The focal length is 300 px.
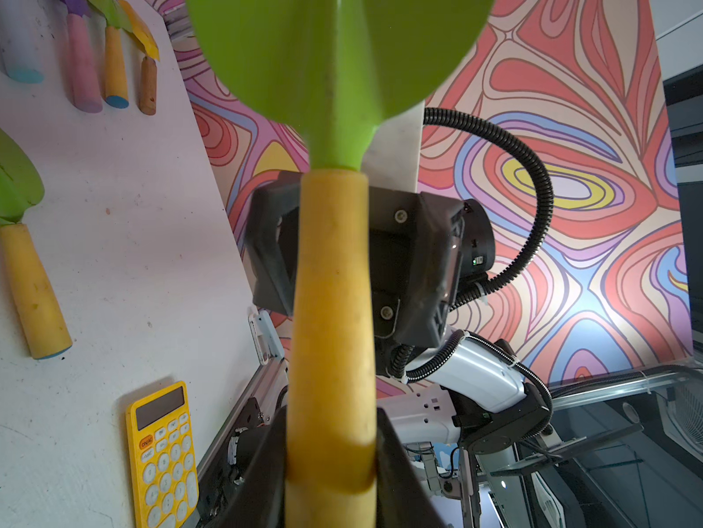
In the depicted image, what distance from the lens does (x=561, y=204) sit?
0.66 meters

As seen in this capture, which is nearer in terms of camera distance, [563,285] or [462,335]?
[462,335]

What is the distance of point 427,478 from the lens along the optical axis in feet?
2.83

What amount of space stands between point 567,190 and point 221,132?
2.494 ft

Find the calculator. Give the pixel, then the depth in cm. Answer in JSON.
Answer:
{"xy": [163, 452], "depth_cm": 29.8}

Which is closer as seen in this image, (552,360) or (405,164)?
(405,164)

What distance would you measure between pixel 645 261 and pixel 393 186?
78.0cm

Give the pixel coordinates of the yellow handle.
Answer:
(332, 320)

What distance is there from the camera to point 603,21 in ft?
1.97

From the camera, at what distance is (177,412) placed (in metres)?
0.33

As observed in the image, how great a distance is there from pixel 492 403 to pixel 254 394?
396mm

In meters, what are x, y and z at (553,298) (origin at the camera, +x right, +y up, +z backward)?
(0.445, -0.071, -0.700)

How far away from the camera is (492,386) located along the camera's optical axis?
1.210 ft

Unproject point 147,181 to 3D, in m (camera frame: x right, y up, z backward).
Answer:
(-0.292, 0.111, -0.394)

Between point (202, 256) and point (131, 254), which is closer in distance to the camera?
point (131, 254)

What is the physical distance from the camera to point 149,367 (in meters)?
0.32

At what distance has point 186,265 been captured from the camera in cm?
43.6

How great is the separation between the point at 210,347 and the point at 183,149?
334mm

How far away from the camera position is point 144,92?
0.42 m
